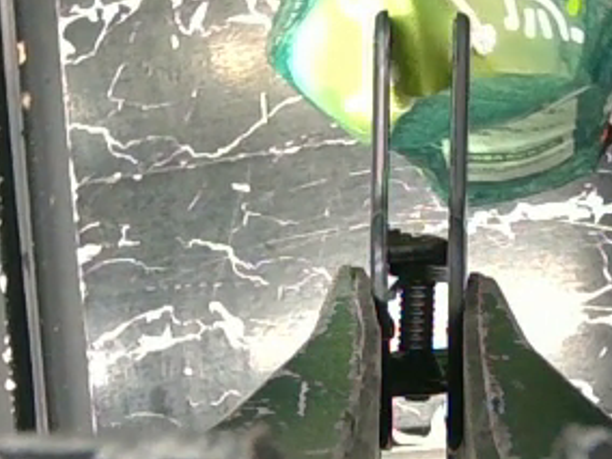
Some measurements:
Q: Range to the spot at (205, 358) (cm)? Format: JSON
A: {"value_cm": 39.4}
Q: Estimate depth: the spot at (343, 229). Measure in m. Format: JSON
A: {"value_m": 0.366}
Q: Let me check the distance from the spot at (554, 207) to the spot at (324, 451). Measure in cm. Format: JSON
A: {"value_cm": 27.1}
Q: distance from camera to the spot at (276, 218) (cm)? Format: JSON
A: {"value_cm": 38.0}
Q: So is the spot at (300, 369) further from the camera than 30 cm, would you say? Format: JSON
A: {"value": false}
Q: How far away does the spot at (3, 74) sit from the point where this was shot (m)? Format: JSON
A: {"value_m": 0.451}
